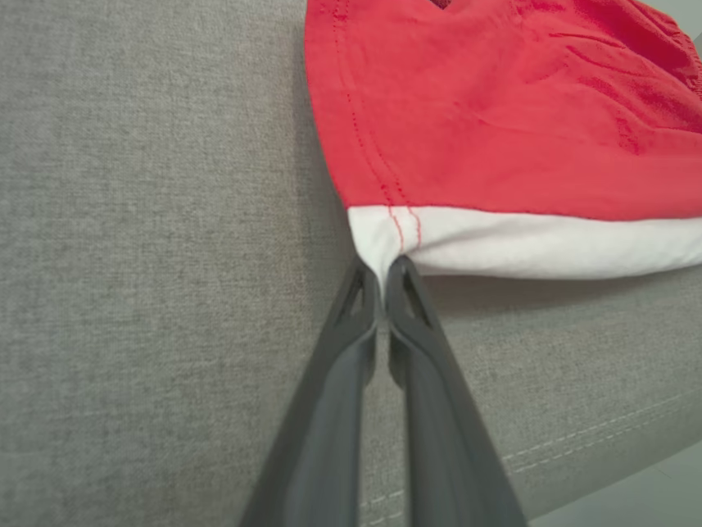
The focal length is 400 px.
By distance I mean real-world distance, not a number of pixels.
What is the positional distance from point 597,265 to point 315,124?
0.408 ft

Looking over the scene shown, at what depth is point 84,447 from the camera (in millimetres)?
94

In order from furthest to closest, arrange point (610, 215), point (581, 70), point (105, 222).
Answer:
point (581, 70), point (610, 215), point (105, 222)

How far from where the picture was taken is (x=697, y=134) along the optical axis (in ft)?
0.73

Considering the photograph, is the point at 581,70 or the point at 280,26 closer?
the point at 280,26

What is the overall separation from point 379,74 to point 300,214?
70 mm

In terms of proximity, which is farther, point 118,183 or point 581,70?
point 581,70

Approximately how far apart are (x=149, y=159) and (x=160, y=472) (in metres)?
0.09

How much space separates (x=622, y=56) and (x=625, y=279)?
0.547 ft

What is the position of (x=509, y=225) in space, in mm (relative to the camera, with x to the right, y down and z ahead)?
(55, -13, 136)

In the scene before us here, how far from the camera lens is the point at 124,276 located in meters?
0.11

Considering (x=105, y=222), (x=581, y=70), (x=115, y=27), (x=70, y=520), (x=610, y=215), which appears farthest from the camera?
(x=581, y=70)

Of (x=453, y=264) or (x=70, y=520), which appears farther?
(x=453, y=264)

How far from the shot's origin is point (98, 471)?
0.09 m

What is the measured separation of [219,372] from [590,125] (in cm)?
22.3

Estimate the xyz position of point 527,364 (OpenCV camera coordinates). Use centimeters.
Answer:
(6.6, 3.7, 14.7)

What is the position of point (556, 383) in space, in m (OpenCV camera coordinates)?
(0.078, 0.046, 0.151)

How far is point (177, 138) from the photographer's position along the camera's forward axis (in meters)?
0.13

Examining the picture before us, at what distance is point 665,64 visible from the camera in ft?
0.90

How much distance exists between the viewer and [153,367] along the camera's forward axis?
103 millimetres

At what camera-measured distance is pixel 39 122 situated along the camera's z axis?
0.11 metres

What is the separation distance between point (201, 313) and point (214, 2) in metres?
0.13

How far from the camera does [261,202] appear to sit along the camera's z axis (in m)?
0.13
